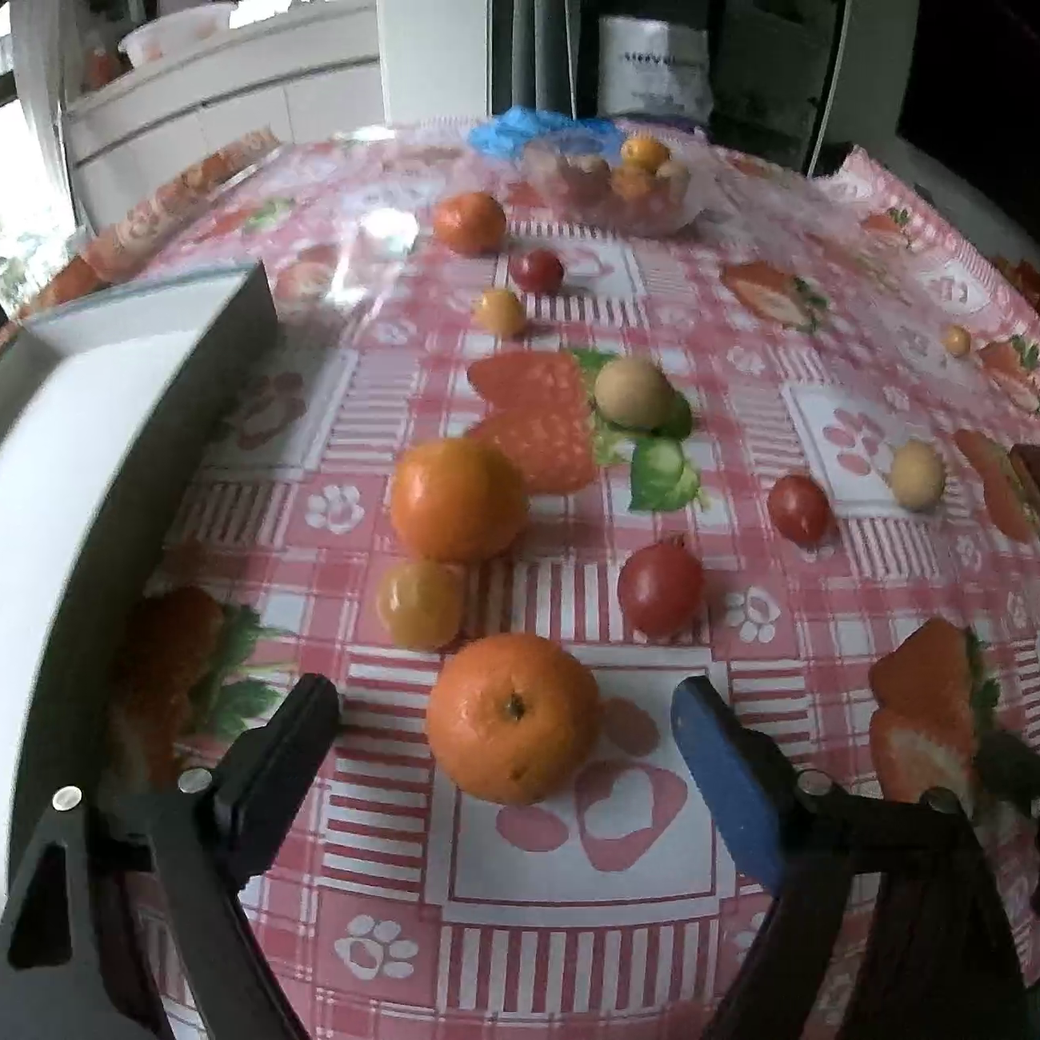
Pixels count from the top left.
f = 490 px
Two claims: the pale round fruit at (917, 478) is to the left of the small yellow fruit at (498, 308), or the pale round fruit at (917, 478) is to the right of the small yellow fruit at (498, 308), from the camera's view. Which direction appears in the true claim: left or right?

right

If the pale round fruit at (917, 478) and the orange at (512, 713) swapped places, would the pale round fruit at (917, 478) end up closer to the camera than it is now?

yes

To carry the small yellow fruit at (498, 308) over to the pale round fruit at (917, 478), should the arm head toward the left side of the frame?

no

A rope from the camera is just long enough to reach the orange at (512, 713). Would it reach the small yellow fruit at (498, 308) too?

no

